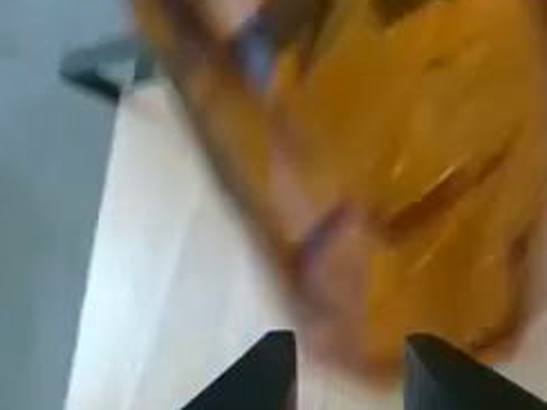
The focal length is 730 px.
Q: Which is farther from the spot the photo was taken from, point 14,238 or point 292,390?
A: point 14,238
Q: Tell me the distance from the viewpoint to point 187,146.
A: ~0.293 m
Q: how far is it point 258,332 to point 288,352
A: ~0.153 m
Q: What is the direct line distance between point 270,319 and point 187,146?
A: ~0.086 m
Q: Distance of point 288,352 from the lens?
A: ~0.094 m
